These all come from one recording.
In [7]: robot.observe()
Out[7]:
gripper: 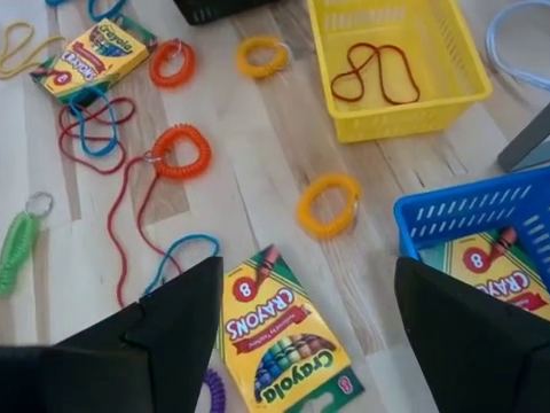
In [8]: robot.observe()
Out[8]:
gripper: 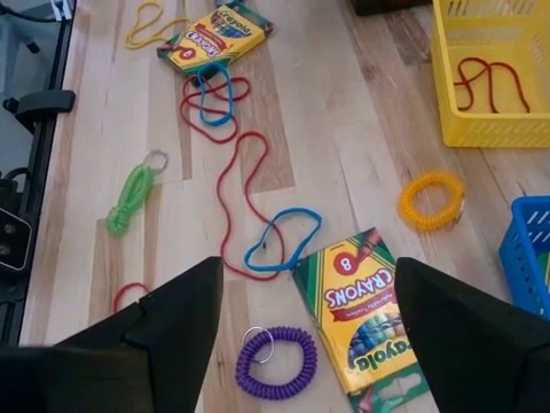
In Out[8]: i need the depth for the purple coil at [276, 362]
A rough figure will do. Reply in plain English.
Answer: The depth of the purple coil at [276, 362] is 259 mm.
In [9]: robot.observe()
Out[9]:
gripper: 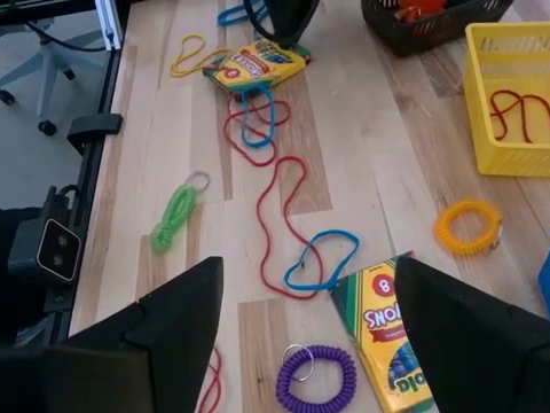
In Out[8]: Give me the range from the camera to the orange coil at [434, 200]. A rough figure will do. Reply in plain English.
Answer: The distance between the lens and the orange coil at [434, 200] is 306 mm.
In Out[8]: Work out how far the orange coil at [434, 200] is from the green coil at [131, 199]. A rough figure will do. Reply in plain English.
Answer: A straight line from the orange coil at [434, 200] to the green coil at [131, 199] would be 258 mm long.
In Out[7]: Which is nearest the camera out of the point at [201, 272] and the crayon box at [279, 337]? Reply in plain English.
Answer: Of the point at [201, 272] and the crayon box at [279, 337], the one in front from the camera's view is the point at [201, 272].
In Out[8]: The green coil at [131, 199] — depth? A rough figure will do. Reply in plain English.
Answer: The green coil at [131, 199] sits 328 mm from the camera.
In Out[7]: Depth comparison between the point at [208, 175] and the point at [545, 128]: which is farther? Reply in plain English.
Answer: Between the point at [208, 175] and the point at [545, 128], the object deeper in the scene is the point at [208, 175].
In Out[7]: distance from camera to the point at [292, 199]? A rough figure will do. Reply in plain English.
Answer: From the lens, the point at [292, 199] is about 301 mm away.
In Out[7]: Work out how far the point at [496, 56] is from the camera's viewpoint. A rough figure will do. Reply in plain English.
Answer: The estimated depth of the point at [496, 56] from the camera is 333 mm.
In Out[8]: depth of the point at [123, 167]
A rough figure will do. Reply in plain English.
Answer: The camera depth at the point at [123, 167] is 353 mm.
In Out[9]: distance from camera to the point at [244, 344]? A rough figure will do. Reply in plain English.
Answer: Looking through the camera, the point at [244, 344] is about 283 mm away.
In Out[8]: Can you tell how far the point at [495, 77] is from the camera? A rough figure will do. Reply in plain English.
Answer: The point at [495, 77] lies at roughly 356 mm from the camera.
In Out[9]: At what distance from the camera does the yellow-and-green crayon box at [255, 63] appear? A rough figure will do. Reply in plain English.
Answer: From the lens, the yellow-and-green crayon box at [255, 63] is about 432 mm away.
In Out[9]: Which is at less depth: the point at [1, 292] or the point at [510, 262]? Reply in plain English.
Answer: Of the point at [1, 292] and the point at [510, 262], the lower depth value goes to the point at [510, 262].
